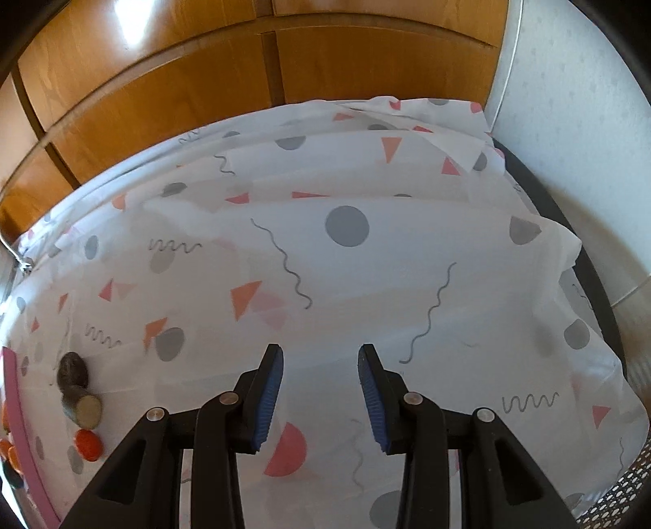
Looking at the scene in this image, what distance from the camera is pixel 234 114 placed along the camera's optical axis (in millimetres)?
279

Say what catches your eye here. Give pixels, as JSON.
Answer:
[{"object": "small red fruit", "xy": [87, 444]}]

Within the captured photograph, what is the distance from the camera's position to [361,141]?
0.737 ft

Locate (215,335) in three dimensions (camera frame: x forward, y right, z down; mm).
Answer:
(168, -76, 37)

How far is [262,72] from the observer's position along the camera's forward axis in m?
0.23

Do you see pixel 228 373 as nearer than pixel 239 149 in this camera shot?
Yes

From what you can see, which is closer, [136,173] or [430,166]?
[430,166]

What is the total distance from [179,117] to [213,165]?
151 mm

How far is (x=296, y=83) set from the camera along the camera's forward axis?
260 millimetres

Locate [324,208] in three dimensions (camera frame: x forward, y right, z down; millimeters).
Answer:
(171, 3, -54)

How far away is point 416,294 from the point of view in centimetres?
17.2

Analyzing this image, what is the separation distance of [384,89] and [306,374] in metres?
0.39

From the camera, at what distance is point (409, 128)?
236 mm

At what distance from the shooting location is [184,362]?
15.8 cm

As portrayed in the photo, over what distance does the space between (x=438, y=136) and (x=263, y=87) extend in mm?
236

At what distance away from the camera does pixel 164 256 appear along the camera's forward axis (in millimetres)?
206

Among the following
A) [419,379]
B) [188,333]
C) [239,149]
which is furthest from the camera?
[239,149]

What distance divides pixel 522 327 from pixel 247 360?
0.713ft
